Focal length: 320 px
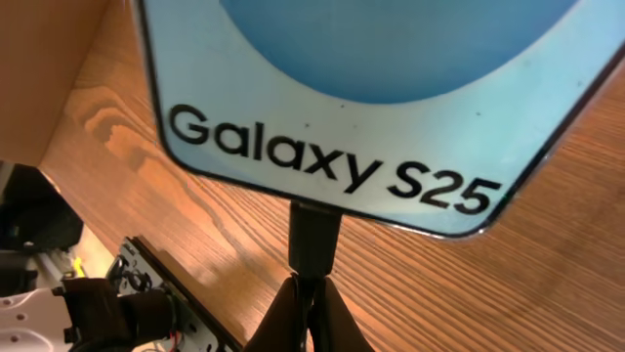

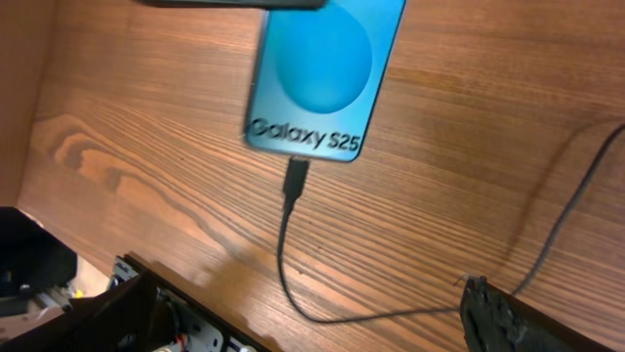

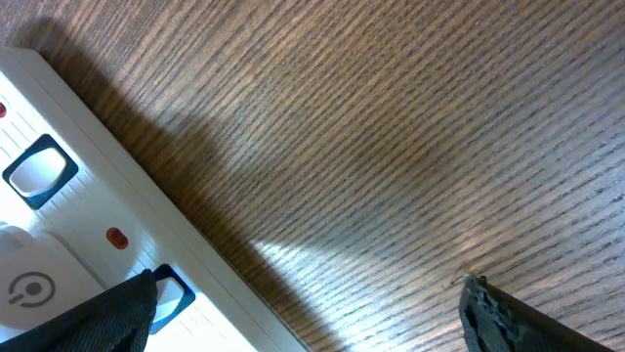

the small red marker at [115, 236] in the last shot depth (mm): 97
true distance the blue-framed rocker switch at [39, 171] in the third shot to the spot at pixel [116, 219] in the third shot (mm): 27
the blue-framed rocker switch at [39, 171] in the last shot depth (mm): 95
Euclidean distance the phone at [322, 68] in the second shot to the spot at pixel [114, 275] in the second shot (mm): 516
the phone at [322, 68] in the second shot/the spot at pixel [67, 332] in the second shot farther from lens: phone at [322, 68] in the second shot
